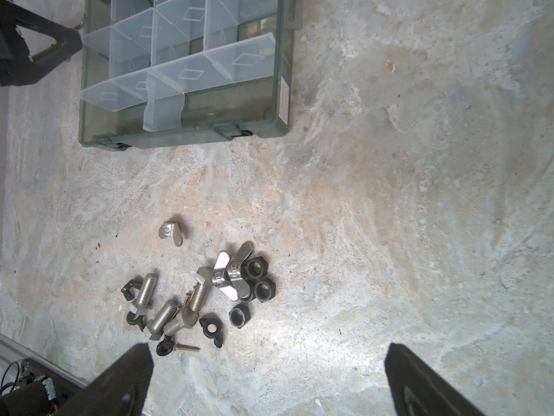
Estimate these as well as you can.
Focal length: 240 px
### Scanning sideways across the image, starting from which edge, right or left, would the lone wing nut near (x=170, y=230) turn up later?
Right

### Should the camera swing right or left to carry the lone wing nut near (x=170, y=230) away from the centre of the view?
Right

